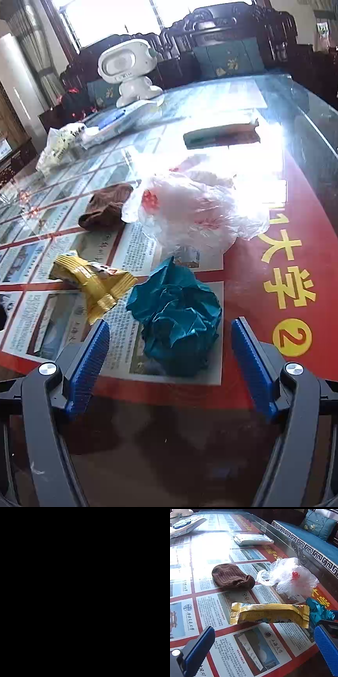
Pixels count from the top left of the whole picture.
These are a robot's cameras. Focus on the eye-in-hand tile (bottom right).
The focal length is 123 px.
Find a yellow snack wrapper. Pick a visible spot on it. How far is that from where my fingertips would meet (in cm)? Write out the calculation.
Where the fingertips would meet: at (264, 624), depth ≈ 13.1 cm
Yellow snack wrapper: at (270, 613), depth ≈ 16.6 cm
Forward = object depth - fingertip depth = 16.6 - 13.1 = 3.5 cm
Right of the fingertips ≈ 0.7 cm
Down from the fingertips ≈ -0.6 cm
Straight-line distance = √(forward² + right² + down²) = √(3.5² + 0.7² + (-0.6)²) = 3.6 cm
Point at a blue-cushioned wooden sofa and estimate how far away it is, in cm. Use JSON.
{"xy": [333, 552], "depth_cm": 99.1}
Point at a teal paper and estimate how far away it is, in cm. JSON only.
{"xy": [318, 611], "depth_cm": 18.7}
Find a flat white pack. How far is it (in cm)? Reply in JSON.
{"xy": [253, 538], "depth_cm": 39.0}
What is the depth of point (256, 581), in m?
0.258
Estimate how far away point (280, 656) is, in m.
0.153
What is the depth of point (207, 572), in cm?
24.1
